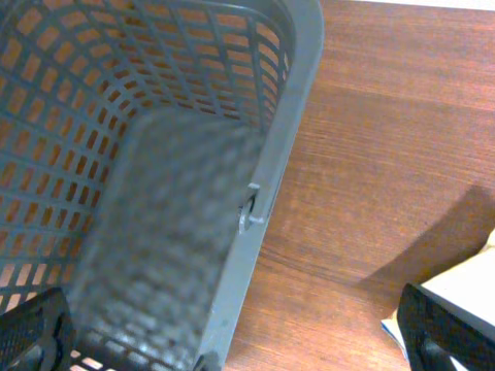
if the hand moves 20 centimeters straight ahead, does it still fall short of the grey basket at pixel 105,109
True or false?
True.
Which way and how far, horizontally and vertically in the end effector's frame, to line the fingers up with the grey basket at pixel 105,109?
It's 0.178 meters to the left and 0.035 meters down in the gripper's frame.
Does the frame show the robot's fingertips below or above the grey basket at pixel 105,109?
The robot's fingertips appear below the grey basket at pixel 105,109 in the frame.
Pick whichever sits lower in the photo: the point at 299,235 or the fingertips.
The fingertips are lower in the photo.
